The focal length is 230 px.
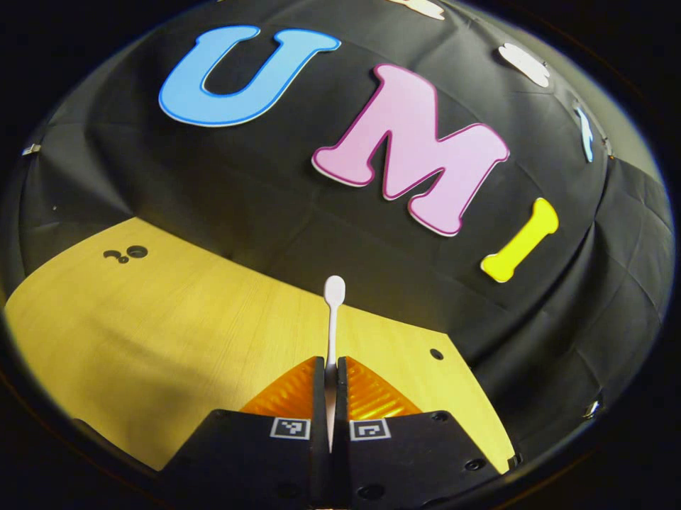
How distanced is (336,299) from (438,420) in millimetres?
113

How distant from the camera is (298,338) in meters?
0.397

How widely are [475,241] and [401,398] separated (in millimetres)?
488

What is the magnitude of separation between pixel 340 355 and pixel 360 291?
192 millimetres

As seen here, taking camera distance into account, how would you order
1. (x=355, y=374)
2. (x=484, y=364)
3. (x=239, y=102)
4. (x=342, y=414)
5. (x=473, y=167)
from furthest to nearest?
(x=484, y=364) > (x=473, y=167) > (x=239, y=102) > (x=355, y=374) > (x=342, y=414)

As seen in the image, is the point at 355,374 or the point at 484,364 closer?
the point at 355,374

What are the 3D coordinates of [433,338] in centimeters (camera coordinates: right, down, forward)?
(28.3, 28.7, 60.6)

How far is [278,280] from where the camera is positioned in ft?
1.750

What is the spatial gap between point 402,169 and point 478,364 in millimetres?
847

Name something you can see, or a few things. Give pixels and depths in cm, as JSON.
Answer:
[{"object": "wooden desktop", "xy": [164, 340], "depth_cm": 24.3}]

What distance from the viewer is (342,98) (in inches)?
12.00

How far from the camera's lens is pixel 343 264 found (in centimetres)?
50.0

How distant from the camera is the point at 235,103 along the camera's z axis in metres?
0.284

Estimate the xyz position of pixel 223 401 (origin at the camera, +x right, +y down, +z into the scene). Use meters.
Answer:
(-0.154, 0.222, 0.213)

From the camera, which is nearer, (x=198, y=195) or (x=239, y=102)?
(x=239, y=102)

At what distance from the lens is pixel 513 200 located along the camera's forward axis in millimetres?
410

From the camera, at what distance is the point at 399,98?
30.5 cm

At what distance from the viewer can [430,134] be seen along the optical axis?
34.2cm
